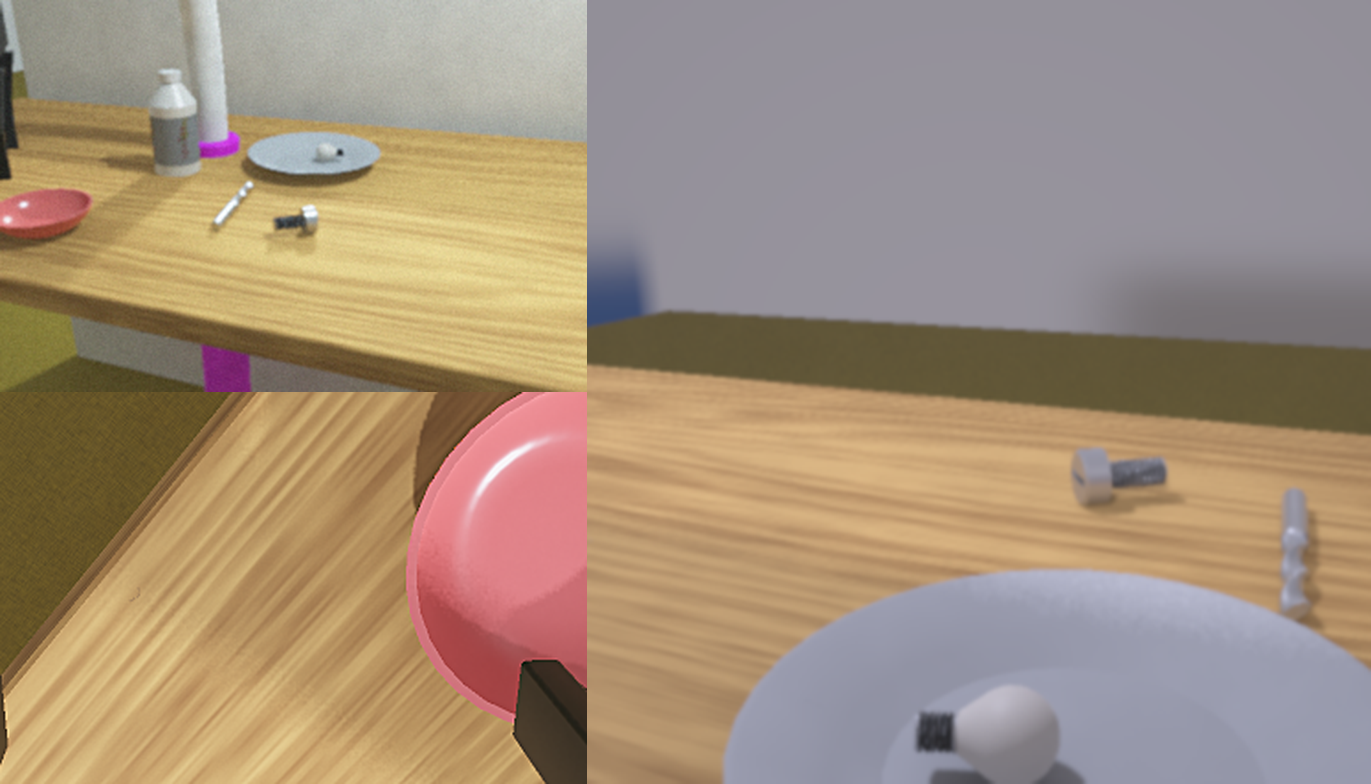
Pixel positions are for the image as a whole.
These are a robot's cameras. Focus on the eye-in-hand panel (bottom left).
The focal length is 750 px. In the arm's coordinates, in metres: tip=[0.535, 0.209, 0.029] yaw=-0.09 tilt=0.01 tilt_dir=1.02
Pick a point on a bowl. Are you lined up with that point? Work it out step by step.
Bowl: at (571, 543)
Spot straight below the gripper: (228, 500)
Gap right in the picture ≈ 0.108 m
Gap up in the picture ≈ -0.014 m
Picture right, in the arm's axes = (cos(yaw), sin(yaw)) = (cos(-0.09), sin(-0.09)) = (0.996, -0.090)
Picture up, in the arm's axes = (-sin(yaw), cos(yaw)) = (0.090, 0.996)
Move = gap right × picture right + gap up × picture up = 0.108 × (0.996, -0.090) + (-0.014) × (0.090, 0.996) = (0.106, -0.024) m
New position = tip + move = (0.535, 0.209) + (0.106, -0.024) = (0.641, 0.185) m
Distance to move = √(0.106² + (-0.024)²) = 0.109 m
Lined up (within 0.02 m)? 0.109 ≥ 0.02, so no
